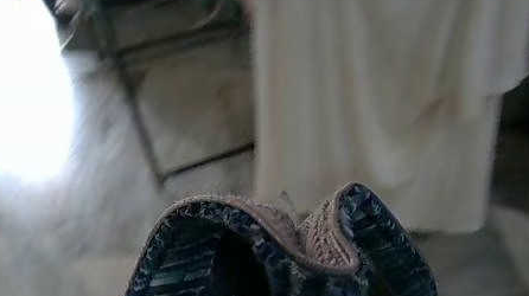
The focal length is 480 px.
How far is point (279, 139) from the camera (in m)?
0.869
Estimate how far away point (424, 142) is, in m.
0.808
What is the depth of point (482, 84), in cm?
68.3
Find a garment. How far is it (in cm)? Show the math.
Position in the image: (392, 38)
Edges: (255, 83), (516, 83)
Span in pixels = 516 − 255 = 261 px
Physical span ≈ 40.1 cm
Distance from the camera = focal length × physical span ÷ span in pixels = 480 × 40.1 ÷ 261 = 73.7 cm
